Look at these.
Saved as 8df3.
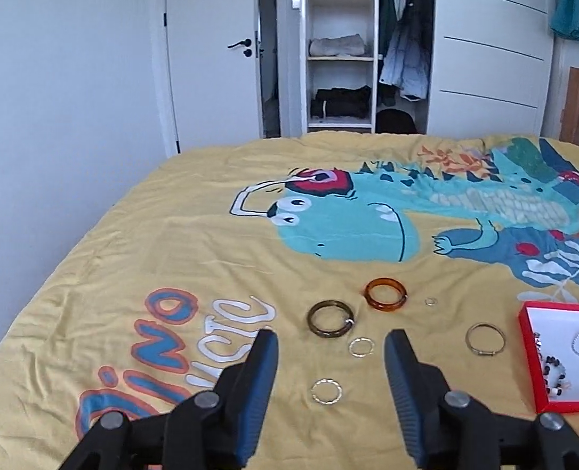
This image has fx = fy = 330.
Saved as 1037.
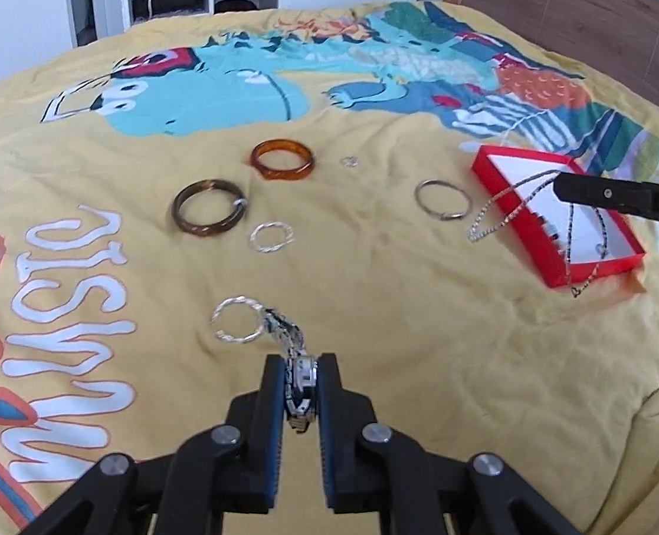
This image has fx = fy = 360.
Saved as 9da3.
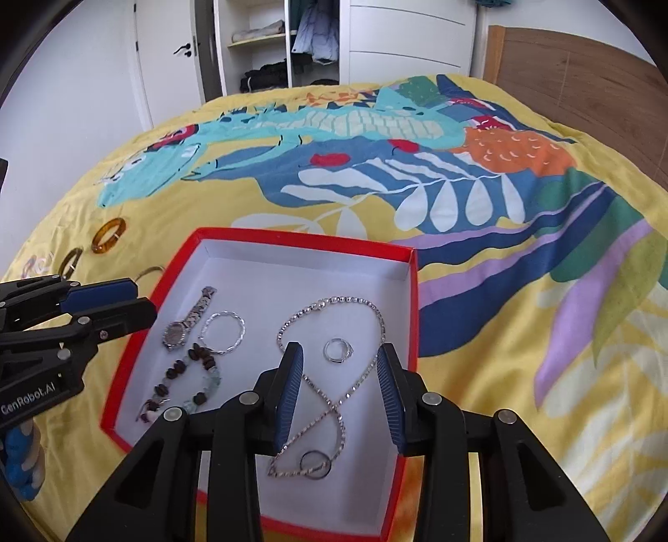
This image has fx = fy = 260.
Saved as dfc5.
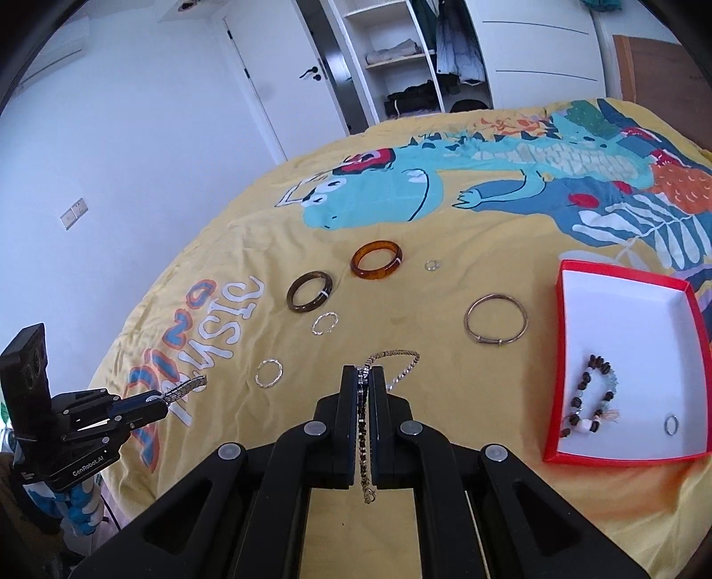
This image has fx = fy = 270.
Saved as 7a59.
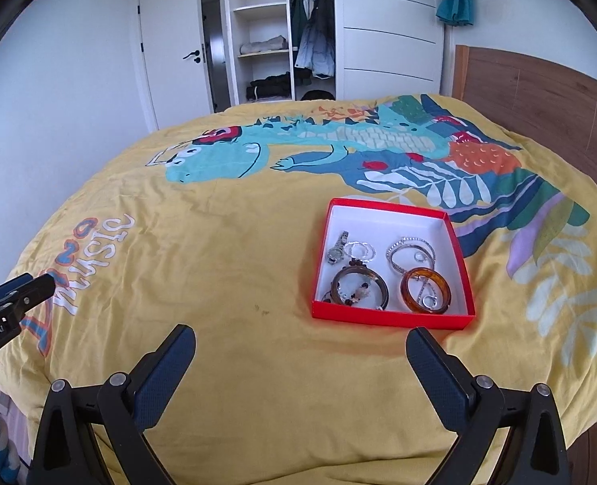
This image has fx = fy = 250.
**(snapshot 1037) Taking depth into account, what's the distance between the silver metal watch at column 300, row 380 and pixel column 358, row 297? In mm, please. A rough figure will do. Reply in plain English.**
194 millimetres or so.

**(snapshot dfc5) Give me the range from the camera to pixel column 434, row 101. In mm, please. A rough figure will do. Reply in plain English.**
That's 1218 millimetres.

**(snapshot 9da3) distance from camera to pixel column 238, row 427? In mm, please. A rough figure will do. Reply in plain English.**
Estimated at 61 millimetres.

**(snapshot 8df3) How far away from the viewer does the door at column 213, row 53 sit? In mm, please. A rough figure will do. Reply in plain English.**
I'd say 1848 millimetres.

